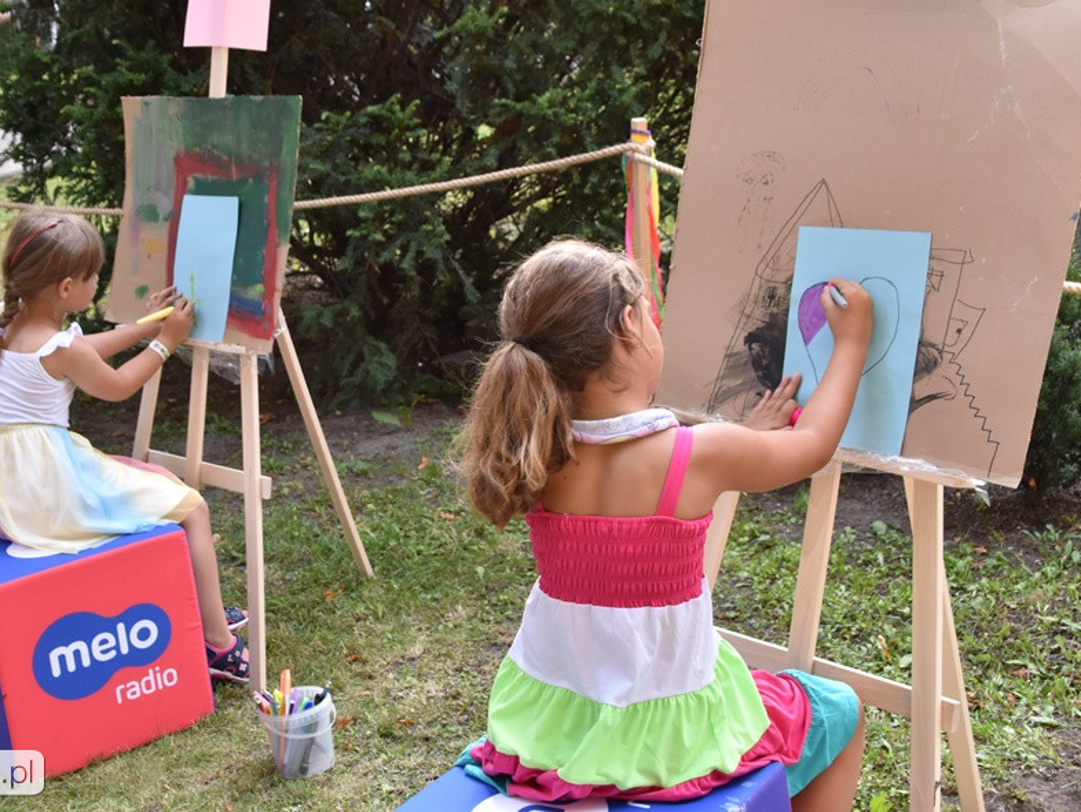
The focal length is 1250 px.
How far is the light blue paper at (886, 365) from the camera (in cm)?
213.3
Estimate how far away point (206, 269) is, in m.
3.299
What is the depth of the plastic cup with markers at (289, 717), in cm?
283.6
